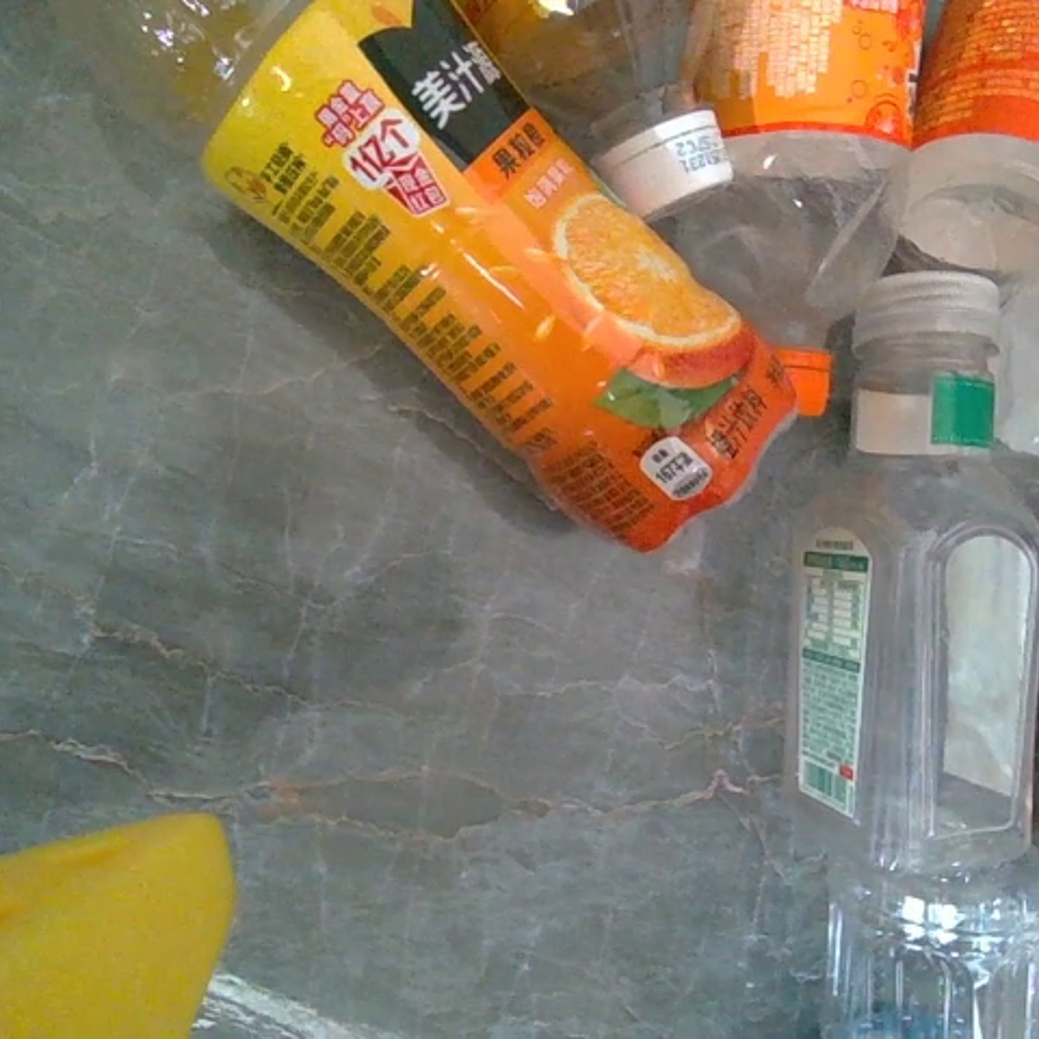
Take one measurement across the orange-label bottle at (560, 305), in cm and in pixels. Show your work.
Physical span ≈ 12.1 cm
Endpoints: (277, 43), (748, 478)
Span in pixels = √((748 − 277)² + (478 − 43)²) = 641 px
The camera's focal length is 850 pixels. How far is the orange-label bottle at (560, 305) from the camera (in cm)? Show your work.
Distance = focal length × physical span ÷ span in pixels = 850 × 12.1 ÷ 641 = 16.0 cm
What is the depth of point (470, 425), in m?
0.22
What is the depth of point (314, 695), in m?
0.21
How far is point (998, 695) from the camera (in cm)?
22.5
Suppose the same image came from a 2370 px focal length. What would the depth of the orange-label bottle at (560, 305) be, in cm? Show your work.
Distance = focal length × physical span ÷ span in pixels = 2370 × 12.1 ÷ 641 = 44.7 cm
